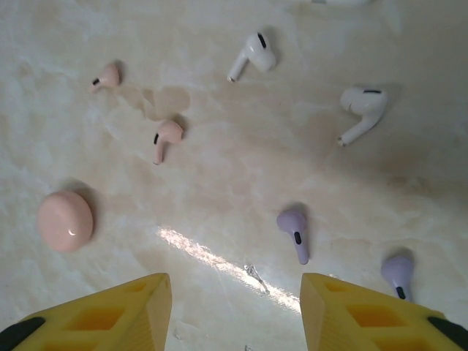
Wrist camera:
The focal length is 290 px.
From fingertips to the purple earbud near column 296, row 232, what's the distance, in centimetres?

~7.8 centimeters

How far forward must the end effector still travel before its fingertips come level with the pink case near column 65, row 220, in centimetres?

~11.6 centimeters

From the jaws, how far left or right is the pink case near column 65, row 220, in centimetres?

left 13.0 centimeters

